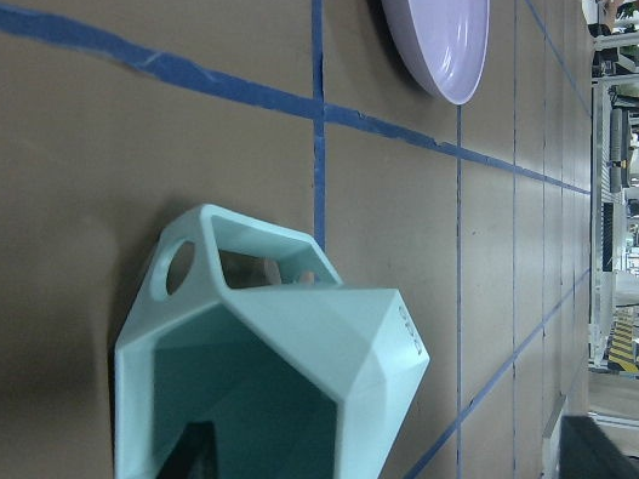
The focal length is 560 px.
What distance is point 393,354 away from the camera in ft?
0.631

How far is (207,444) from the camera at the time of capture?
140 millimetres

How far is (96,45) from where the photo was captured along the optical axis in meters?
0.168

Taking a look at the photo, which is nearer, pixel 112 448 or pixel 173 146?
pixel 112 448

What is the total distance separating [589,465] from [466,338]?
0.405 metres

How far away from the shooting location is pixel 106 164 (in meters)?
0.172

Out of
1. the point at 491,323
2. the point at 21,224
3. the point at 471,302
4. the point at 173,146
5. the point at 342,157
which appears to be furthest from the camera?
the point at 491,323

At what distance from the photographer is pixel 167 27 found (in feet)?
0.630

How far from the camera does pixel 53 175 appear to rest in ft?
0.516

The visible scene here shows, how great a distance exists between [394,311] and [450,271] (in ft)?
0.876

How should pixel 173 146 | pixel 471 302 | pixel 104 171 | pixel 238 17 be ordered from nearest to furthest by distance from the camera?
pixel 104 171 → pixel 173 146 → pixel 238 17 → pixel 471 302

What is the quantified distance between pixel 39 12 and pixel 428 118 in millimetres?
314

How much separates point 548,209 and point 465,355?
0.534m

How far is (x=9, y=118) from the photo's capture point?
0.146 metres

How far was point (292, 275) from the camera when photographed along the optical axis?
24.1cm

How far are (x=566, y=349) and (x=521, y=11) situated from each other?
775 millimetres

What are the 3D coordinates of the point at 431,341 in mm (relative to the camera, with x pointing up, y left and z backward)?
(-79, -86, -432)

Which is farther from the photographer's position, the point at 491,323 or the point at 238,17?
the point at 491,323

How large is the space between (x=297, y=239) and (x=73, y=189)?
91 mm

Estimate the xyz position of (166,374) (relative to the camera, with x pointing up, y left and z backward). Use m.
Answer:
(-0.045, 0.051, -0.190)

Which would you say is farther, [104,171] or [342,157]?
[342,157]

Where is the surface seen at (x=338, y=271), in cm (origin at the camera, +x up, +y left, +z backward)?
(-1.7, -1.0, -30.2)

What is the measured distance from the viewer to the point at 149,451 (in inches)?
7.27
